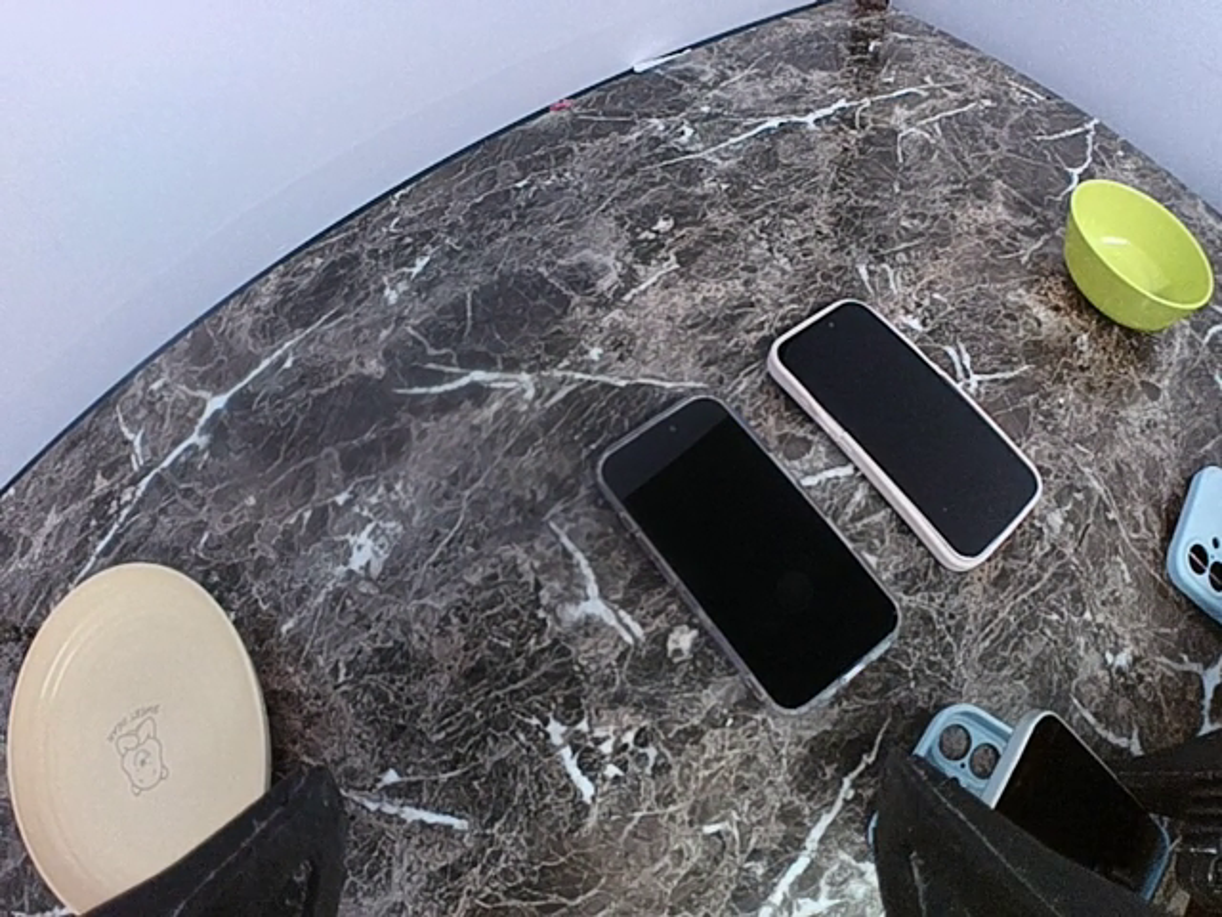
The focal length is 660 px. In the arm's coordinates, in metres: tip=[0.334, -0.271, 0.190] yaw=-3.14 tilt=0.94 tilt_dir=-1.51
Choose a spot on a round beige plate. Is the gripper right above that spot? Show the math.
Round beige plate: pixel (134, 726)
Spot straight below the gripper: (644, 803)
Offset right in the image ≈ -0.267 m
Offset up in the image ≈ 0.013 m
Image right, in the arm's axes = (cos(yaw), sin(yaw)) = (cos(-3.14), sin(-3.14)) = (-1.000, -0.002)
Image up, in the arm's axes = (-sin(yaw), cos(yaw)) = (0.002, -1.000)
Move = offset right × image right + offset up × image up = -0.267 × (-1.000, -0.002) + 0.013 × (0.002, -1.000) = (0.267, -0.012) m
Goal = tip + move = (0.334, -0.271) + (0.267, -0.012) = (0.601, -0.283) m
Distance to move = √(0.267² + (-0.012)²) = 0.267 m
Lined up (within 0.02 m)? 0.267 ≥ 0.02, so no
